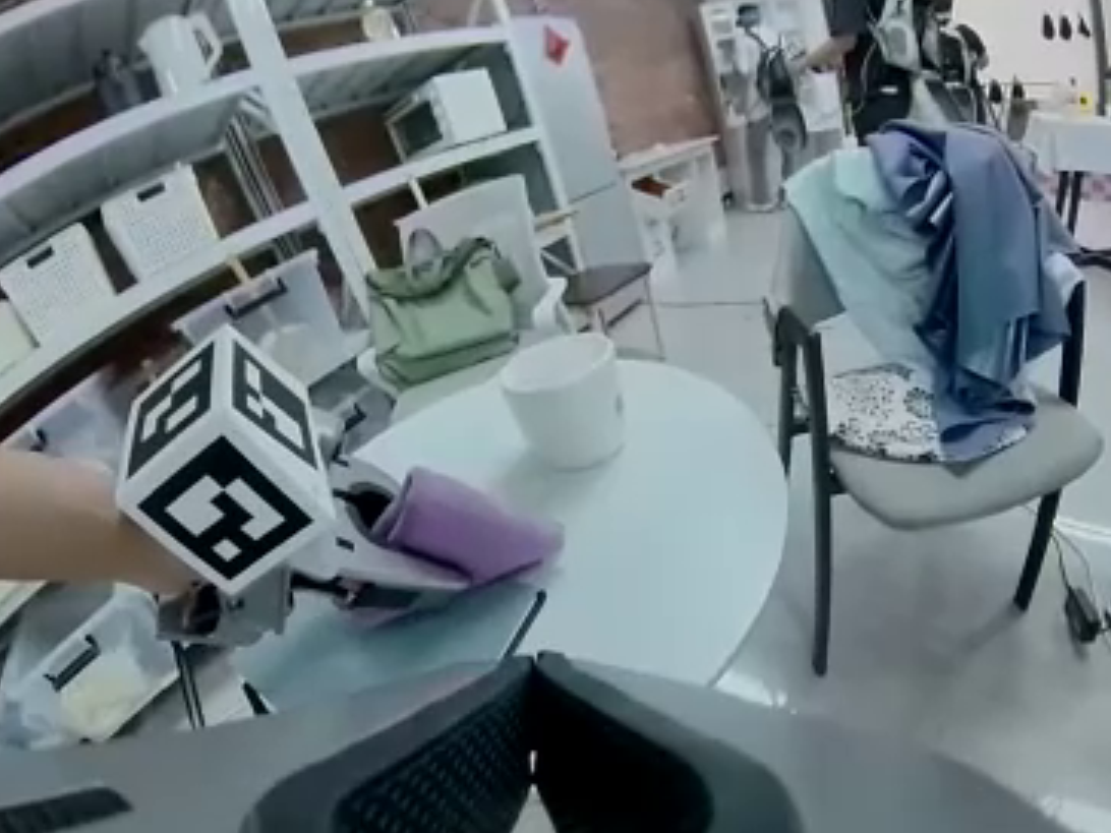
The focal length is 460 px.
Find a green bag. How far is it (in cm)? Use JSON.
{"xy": [444, 315], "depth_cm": 131.2}
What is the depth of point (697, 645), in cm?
22.9
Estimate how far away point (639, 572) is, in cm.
28.4
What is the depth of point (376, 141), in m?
1.75
